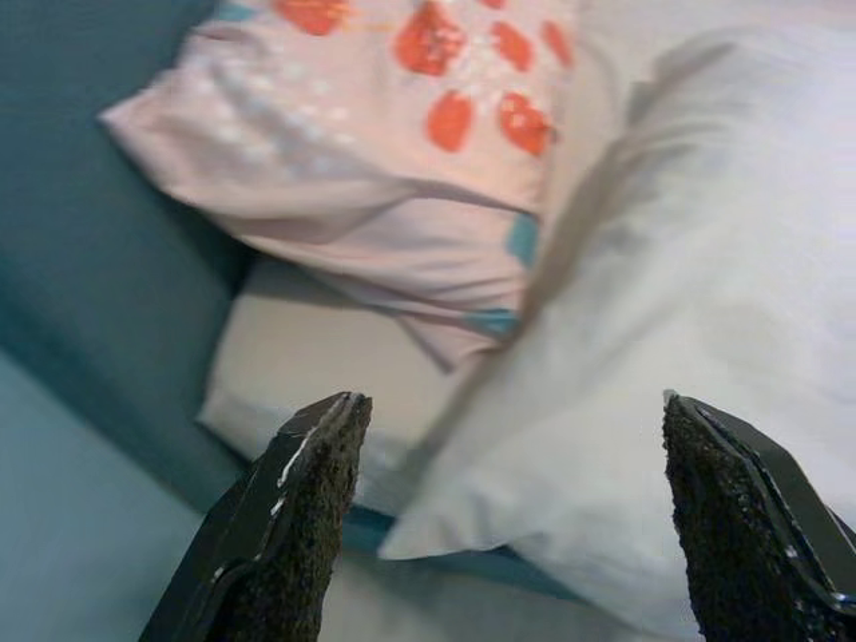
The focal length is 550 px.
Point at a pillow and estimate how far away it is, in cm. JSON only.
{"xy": [367, 141], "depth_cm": 41.0}
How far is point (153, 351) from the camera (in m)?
0.447
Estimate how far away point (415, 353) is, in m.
0.480
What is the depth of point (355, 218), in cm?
42.8
